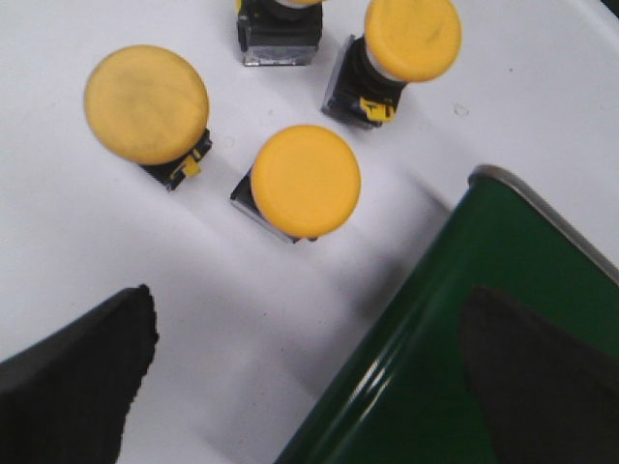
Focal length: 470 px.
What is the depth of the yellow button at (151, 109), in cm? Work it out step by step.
Actual size ≈ 3.8 cm
Opposite edges: (103, 61), (190, 148)
Apparent size = sqrt((190 - 103)^2 + (148 - 61)^2) = 123 px
Distance from the camera = focal length * actual size / apparent size = 470 * 3.8 / 123 = 14.5 cm
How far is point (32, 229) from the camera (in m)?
0.208
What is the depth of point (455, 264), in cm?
17.8
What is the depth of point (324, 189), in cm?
16.1
